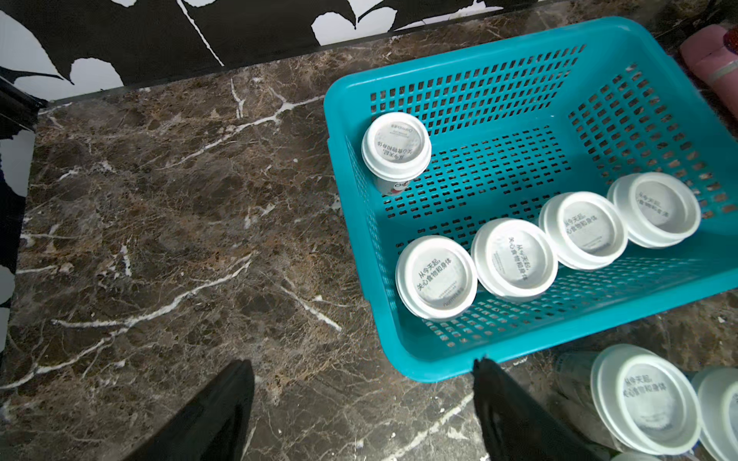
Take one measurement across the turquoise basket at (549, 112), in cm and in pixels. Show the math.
Physical span ~ 26.9 cm
Edges: (507, 39), (578, 337)
Apparent span = sqrt((578 - 507)**2 + (337 - 39)**2) = 306 px
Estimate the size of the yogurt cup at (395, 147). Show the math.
Physical span ~ 7.1 cm
Edges: (381, 115), (411, 180)
Apparent span = sqrt((411 - 381)**2 + (180 - 115)**2) = 72 px
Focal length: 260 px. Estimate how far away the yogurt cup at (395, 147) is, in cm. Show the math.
Distance = focal length * physical span / apparent span = 260 * 7.1 / 72 = 25.6 cm
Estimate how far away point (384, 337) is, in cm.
18.8
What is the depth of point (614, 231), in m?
0.237
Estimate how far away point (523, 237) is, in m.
0.240
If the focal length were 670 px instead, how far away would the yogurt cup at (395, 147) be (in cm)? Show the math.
Distance = focal length * physical span / apparent span = 670 * 7.1 / 72 = 66.1 cm
